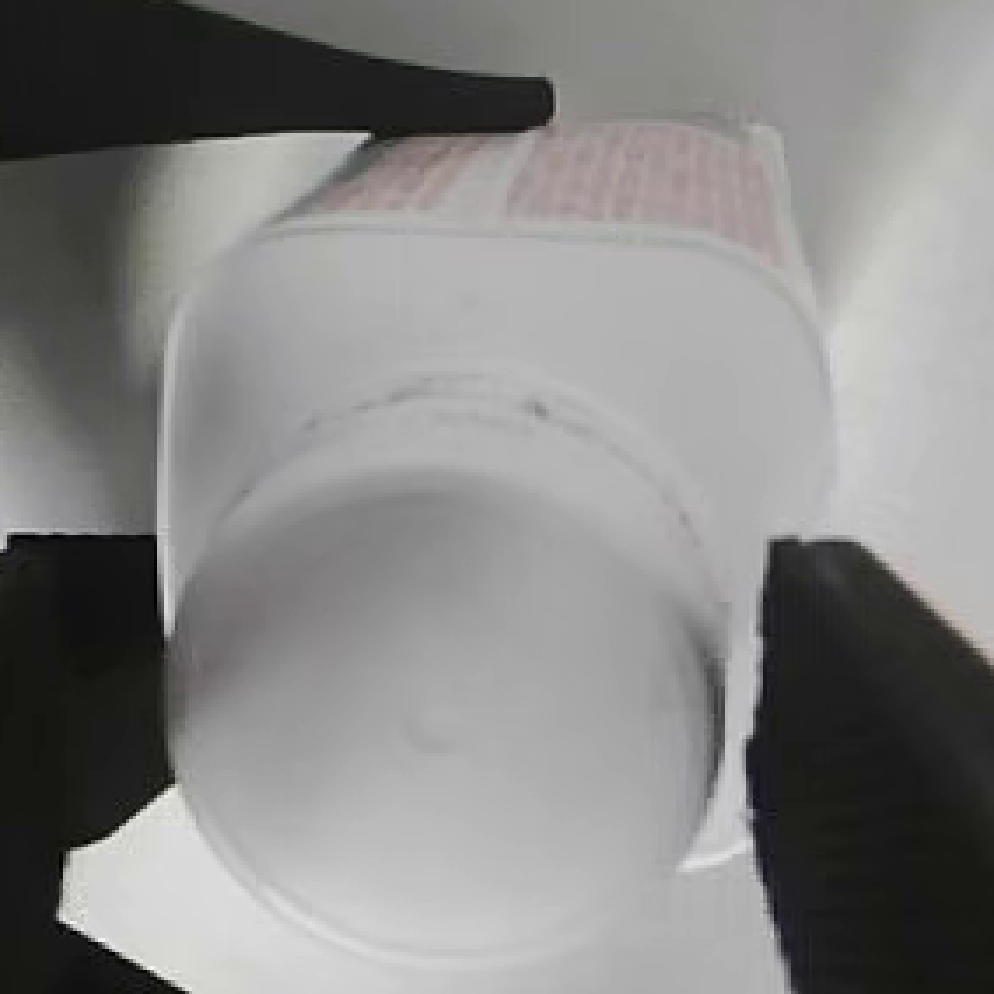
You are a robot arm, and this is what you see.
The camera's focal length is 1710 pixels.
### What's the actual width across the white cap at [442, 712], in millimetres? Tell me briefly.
In reality, the white cap at [442, 712] is 39 mm wide.

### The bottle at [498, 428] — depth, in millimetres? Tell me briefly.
The distance between the lens and the bottle at [498, 428] is 121 mm.

